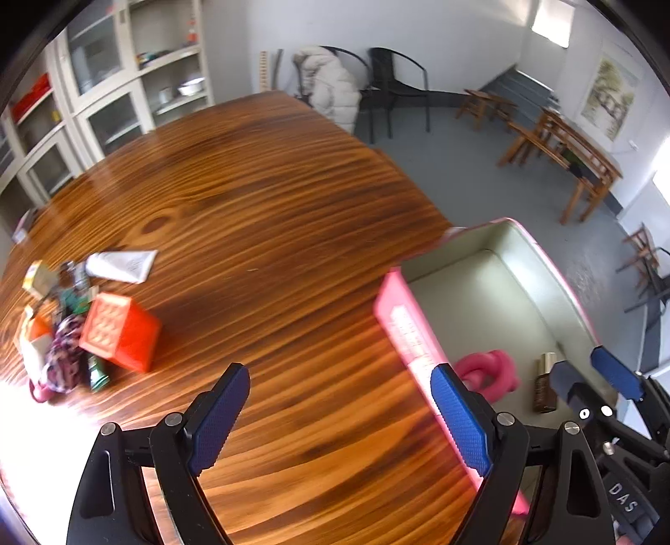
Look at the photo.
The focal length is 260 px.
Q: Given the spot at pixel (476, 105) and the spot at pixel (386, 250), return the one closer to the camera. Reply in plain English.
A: The closer one is the spot at pixel (386, 250).
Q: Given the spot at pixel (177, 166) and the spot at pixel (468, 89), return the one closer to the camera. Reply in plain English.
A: The closer one is the spot at pixel (177, 166).
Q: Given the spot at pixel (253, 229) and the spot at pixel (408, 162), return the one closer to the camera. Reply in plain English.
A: The closer one is the spot at pixel (253, 229).
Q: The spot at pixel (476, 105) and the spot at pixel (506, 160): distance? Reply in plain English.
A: I'd say 1.08 metres.
